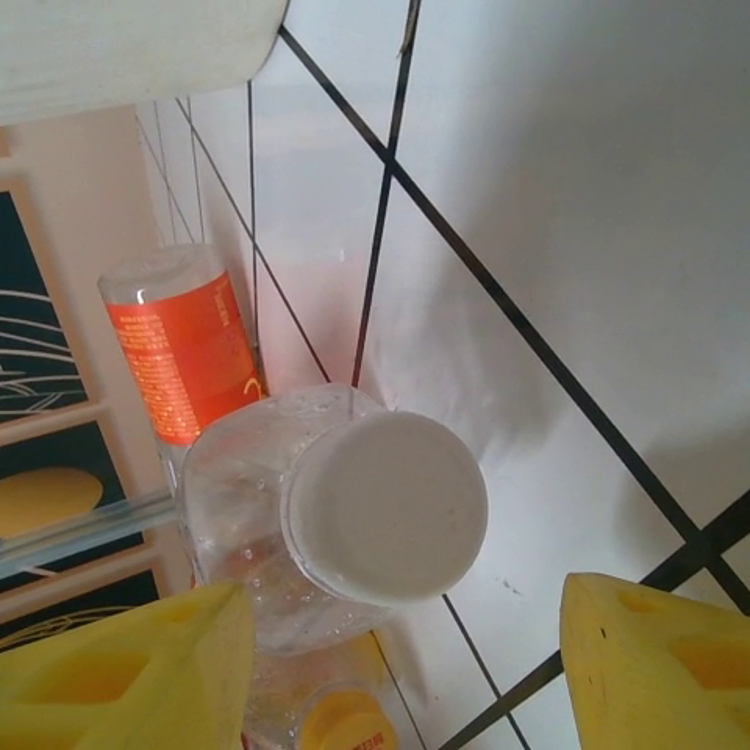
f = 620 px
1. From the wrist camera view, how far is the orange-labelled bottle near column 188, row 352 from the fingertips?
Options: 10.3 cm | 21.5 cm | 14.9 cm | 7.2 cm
21.5 cm
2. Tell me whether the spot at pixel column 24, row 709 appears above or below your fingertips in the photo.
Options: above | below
below
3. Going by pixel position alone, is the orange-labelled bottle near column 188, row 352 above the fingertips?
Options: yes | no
yes
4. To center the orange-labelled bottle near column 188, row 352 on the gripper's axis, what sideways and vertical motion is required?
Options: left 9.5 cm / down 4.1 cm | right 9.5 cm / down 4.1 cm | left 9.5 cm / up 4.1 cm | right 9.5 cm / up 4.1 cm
left 9.5 cm / down 4.1 cm
